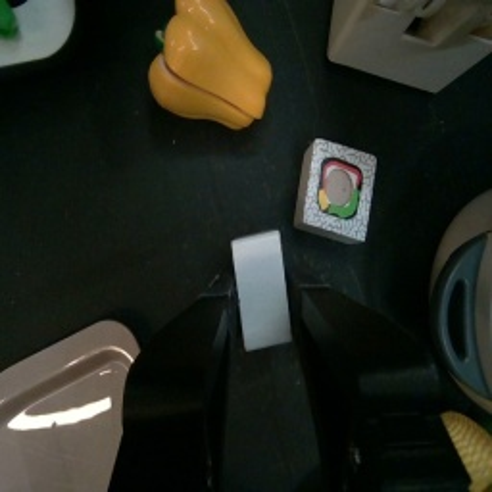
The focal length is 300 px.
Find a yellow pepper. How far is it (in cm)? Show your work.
Position in the image: (212, 64)
Opposite edges: (164, 49), (272, 76)
Apparent size = √((272 - 164)² + (76 - 49)²) = 111 px
Physical size ≈ 5.8 cm
Depth = focal length × physical size / apparent size = 300 × 5.8 / 111 = 15.7 cm
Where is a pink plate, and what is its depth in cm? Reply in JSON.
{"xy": [58, 394], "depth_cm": 16.7}
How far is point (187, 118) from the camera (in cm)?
18.1
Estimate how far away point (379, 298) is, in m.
0.186
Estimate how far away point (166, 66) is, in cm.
15.0
